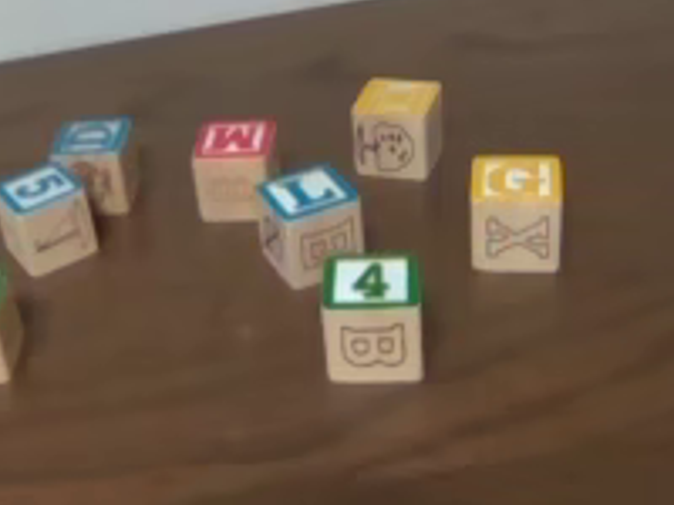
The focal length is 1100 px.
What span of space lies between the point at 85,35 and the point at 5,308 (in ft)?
0.901

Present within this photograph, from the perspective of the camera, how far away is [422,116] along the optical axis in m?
0.444

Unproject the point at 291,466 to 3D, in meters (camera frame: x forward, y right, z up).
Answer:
(0.333, -0.015, -0.064)

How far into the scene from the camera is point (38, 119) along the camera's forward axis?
0.533m

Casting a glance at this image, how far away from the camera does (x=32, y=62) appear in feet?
1.946

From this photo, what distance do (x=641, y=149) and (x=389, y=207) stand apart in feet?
0.345

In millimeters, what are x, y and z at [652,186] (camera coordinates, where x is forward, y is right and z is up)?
(446, 117, 26)

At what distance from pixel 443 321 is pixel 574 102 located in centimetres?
16.3

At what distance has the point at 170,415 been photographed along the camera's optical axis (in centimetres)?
35.3

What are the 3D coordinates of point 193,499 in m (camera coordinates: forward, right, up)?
(0.324, -0.043, -0.073)

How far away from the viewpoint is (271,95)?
53.4cm

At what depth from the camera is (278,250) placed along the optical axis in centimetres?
40.5

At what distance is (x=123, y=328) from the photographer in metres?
0.392

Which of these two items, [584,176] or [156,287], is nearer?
[156,287]

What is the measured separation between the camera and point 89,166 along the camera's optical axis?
1.444 feet

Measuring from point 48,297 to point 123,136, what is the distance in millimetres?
81

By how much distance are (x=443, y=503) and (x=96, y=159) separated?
0.669 ft

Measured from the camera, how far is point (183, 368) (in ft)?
1.218

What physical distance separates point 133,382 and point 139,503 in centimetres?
5.5
